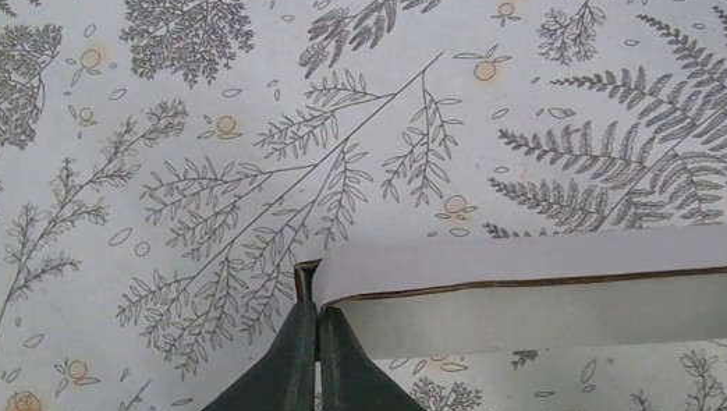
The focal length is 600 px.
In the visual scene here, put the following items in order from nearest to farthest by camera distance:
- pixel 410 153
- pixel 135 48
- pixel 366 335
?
pixel 366 335, pixel 410 153, pixel 135 48

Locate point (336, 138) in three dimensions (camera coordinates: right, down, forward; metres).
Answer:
(-0.011, -0.027, 0.245)

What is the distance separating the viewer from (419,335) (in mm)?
144

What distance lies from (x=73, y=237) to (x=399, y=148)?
0.14m

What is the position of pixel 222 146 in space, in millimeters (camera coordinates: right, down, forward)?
(-59, -24, 249)

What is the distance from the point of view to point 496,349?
0.490 feet

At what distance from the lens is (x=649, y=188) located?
0.23 m

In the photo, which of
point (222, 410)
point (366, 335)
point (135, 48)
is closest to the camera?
point (222, 410)

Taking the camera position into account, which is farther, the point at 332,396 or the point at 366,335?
the point at 366,335

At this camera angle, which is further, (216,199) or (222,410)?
(216,199)

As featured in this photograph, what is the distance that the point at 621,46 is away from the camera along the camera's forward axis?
24.4 centimetres

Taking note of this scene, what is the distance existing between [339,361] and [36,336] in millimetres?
189

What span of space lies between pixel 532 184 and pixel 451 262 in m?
0.10

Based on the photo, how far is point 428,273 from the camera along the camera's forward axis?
5.59 inches

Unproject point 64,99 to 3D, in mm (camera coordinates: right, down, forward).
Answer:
(-132, -47, 260)

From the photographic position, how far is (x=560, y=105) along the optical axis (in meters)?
0.24

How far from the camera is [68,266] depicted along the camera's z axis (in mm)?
243

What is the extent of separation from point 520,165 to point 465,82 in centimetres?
4.0

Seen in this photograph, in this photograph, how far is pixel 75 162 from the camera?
9.96 inches

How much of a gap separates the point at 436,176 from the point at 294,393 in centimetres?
16.0

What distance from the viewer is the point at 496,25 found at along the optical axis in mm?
250

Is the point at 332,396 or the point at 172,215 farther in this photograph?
the point at 172,215

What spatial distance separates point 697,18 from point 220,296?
216mm
